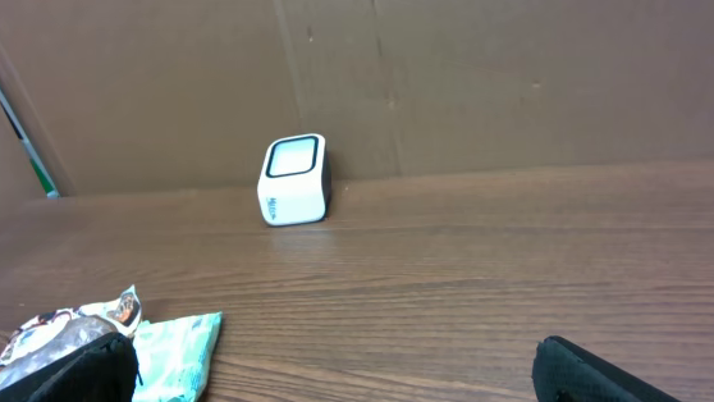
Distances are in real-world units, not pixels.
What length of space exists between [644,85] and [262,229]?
506mm

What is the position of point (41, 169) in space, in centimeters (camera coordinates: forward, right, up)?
(91.5, -72.5, 7.2)

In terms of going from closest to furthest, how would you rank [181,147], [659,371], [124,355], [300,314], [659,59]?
[124,355]
[659,371]
[300,314]
[659,59]
[181,147]

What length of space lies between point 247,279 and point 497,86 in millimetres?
397

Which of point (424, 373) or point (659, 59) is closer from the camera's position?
point (424, 373)

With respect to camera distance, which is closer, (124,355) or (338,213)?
(124,355)

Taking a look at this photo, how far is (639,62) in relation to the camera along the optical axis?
0.49 meters

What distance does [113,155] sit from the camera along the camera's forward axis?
82.1cm

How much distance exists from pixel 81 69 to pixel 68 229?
0.975 ft

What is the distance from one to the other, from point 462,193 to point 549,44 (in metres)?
0.21

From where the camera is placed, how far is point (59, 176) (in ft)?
2.97

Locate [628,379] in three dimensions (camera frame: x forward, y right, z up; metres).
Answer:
(0.072, 0.046, -0.030)

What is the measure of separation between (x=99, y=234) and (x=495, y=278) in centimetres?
61.6

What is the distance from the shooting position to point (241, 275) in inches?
18.52

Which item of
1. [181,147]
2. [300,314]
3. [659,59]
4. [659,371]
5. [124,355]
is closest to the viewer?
[124,355]

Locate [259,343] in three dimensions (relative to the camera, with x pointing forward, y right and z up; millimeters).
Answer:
(367, -88, -128)

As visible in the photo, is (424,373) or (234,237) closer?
(424,373)

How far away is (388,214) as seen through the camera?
0.54m

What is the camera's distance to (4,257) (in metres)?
0.65

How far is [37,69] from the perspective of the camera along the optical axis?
0.78 meters

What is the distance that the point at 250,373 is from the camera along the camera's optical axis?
0.34 metres

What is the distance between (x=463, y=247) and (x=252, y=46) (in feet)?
1.41

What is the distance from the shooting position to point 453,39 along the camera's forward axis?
538 millimetres
